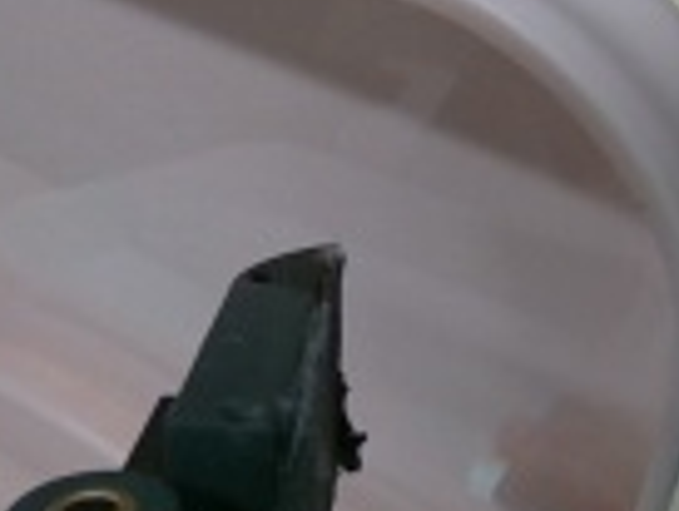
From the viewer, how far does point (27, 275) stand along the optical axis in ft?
0.73

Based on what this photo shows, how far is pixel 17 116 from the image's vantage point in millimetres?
192

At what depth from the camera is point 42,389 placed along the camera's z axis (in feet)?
0.77

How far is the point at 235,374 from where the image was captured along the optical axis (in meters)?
0.08

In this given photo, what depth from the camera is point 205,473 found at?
0.07 metres

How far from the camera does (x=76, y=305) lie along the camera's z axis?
8.65 inches

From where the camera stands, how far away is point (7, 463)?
23.8 cm

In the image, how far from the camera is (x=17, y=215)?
0.698ft
